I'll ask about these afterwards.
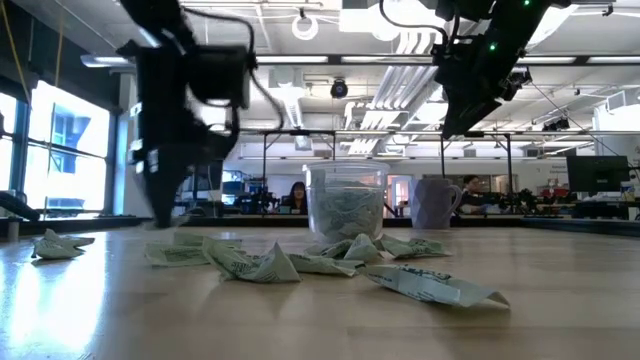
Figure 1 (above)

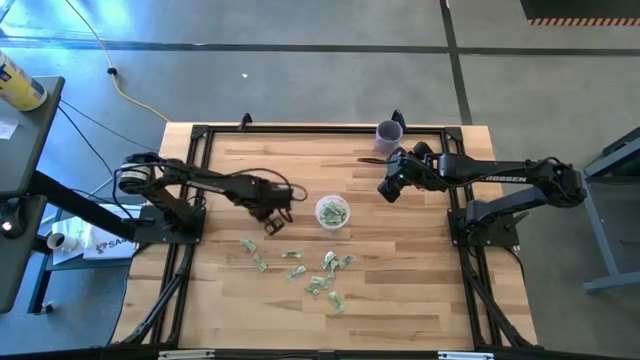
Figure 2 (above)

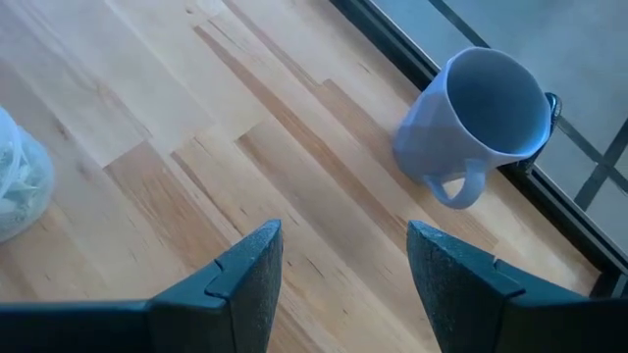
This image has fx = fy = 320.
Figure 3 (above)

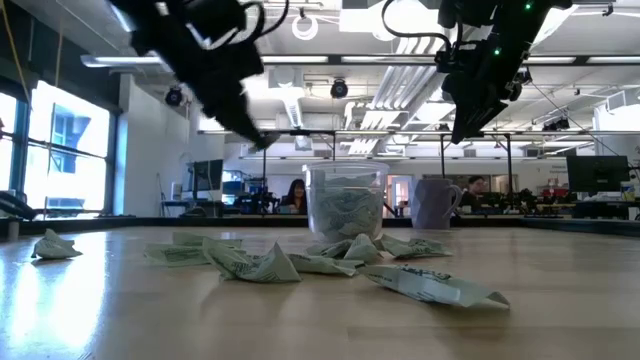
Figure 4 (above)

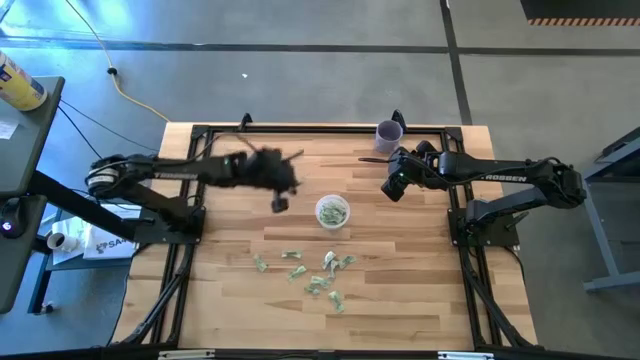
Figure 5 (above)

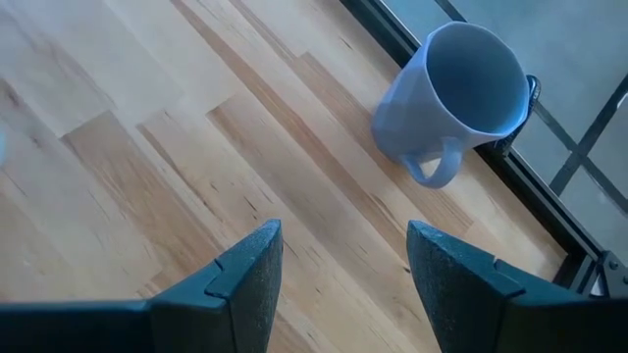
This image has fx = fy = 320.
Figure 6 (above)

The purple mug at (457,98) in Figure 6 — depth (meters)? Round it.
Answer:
approx. 0.27 m
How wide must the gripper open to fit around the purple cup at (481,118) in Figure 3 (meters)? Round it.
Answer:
approx. 0.08 m
